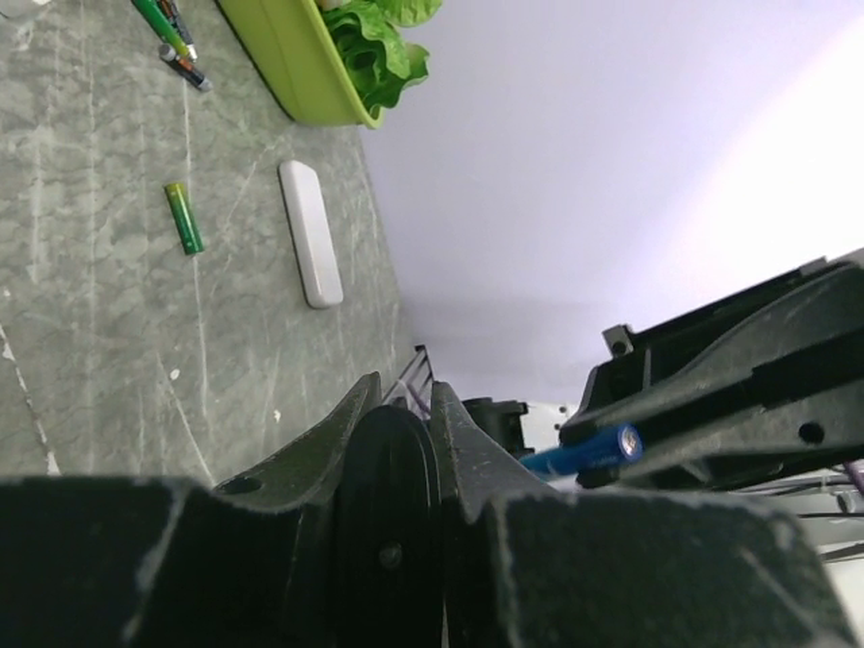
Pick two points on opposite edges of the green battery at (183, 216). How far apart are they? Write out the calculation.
Physical span ≈ 4.2 cm
Opposite edges: (173, 184), (195, 252)
Apparent span = √((195 − 173)² + (252 − 184)²) = 71 px
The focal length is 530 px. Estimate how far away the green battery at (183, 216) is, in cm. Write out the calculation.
Depth = focal length × physical span ÷ apparent span = 530 × 4.2 ÷ 71 = 31.4 cm
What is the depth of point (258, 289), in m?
0.400
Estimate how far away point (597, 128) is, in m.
0.725
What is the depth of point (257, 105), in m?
0.456
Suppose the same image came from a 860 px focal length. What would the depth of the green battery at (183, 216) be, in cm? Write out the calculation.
Depth = focal length × physical span ÷ apparent span = 860 × 4.2 ÷ 71 = 50.9 cm
